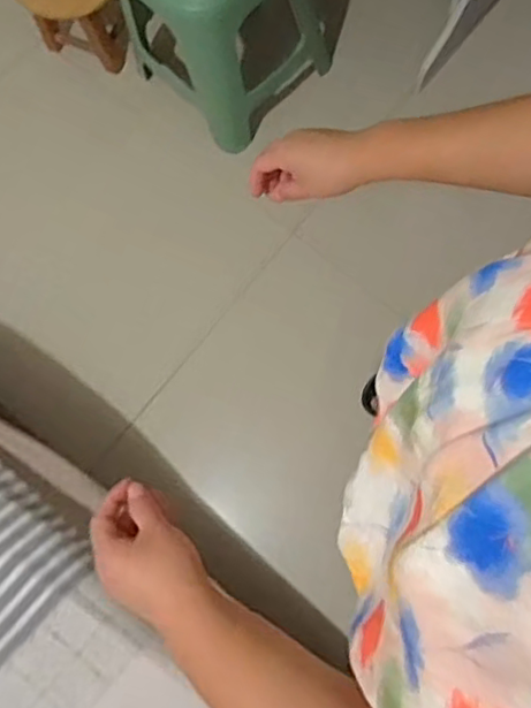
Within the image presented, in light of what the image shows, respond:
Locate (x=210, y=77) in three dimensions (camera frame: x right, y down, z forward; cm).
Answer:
(-11.2, -55.5, 135.4)

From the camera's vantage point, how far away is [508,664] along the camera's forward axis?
0.948 feet

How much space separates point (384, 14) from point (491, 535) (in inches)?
57.33

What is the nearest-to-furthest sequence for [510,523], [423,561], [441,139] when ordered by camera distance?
[510,523] → [423,561] → [441,139]

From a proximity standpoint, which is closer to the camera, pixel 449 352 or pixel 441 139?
pixel 449 352

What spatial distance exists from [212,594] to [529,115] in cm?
42.1

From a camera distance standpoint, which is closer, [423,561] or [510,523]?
[510,523]

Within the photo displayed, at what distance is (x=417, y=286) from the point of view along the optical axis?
1.400 meters

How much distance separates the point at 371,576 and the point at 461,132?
33.4 cm

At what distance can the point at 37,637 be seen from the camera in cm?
106.7

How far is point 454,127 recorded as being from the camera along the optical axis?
20.83 inches

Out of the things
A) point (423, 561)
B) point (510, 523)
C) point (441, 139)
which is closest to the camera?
point (510, 523)

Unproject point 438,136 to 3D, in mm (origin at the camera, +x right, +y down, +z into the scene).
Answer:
(140, -177, 537)

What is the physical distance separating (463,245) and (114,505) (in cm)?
94.3

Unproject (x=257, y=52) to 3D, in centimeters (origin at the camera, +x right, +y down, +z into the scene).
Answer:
(-1.9, -60.5, 133.6)

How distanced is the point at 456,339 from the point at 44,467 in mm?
984

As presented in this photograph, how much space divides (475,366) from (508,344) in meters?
0.025

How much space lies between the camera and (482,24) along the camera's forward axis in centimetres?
150.0

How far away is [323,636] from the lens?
1382 millimetres

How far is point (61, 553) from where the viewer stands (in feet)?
3.597

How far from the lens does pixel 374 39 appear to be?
151.3 centimetres

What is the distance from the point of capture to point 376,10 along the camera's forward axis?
1468 mm
